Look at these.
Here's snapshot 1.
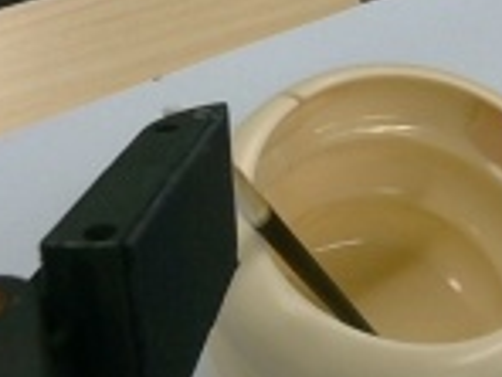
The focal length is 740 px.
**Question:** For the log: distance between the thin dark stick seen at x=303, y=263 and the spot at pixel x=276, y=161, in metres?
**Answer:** 0.046 meters.

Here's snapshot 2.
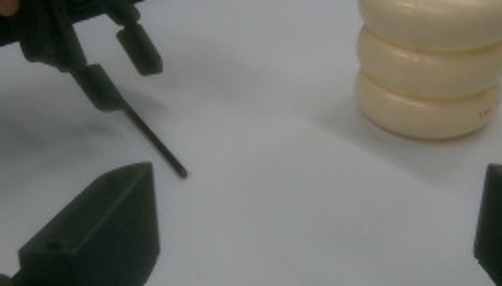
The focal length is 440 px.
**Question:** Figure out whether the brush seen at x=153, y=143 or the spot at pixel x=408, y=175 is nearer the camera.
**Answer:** The spot at pixel x=408, y=175.

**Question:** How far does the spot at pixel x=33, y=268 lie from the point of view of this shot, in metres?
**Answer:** 0.066 meters.

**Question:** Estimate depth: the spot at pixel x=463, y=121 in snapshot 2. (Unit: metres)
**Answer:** 0.275 meters.

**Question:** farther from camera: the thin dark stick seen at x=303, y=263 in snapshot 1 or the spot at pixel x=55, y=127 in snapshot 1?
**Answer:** The spot at pixel x=55, y=127 in snapshot 1.

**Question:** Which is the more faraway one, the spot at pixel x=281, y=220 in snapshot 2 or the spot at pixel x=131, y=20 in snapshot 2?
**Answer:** The spot at pixel x=131, y=20 in snapshot 2.

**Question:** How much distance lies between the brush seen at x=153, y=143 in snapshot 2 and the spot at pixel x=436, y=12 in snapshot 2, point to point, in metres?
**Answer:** 0.204 meters.

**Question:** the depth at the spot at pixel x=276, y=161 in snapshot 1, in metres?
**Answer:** 0.205 meters.

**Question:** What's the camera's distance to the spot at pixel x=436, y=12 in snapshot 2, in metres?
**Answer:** 0.238 meters.

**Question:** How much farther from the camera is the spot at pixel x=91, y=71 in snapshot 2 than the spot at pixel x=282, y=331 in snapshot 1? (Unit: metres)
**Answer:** 0.142 meters.

